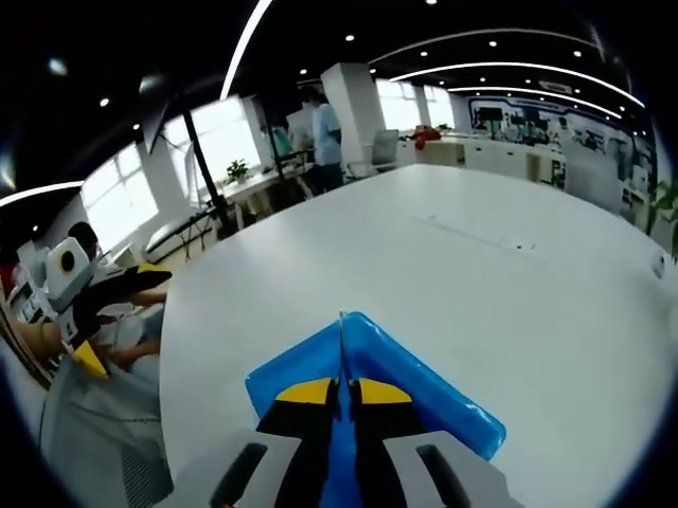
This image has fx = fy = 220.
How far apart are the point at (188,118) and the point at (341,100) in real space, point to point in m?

3.117

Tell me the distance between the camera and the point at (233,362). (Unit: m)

0.244

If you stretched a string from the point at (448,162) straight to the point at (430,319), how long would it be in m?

2.813

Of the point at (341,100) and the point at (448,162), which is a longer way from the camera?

point at (341,100)

